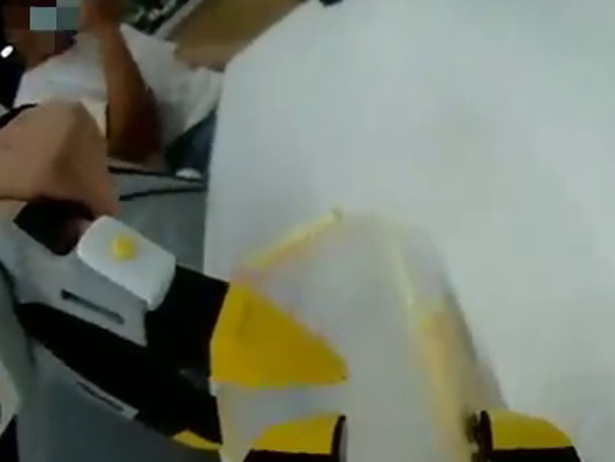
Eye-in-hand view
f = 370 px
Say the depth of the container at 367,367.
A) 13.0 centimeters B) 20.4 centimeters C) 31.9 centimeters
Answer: B)
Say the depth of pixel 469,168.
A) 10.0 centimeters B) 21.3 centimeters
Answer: B)
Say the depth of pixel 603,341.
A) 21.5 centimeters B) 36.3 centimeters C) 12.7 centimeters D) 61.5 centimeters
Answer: C)
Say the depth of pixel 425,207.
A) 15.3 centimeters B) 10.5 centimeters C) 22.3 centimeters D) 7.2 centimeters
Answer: C)
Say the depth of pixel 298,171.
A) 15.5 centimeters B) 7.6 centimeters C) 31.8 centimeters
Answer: C)
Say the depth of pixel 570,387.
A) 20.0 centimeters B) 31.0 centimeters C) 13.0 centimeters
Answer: C)
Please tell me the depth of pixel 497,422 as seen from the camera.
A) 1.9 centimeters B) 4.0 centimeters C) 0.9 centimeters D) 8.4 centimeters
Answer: D)
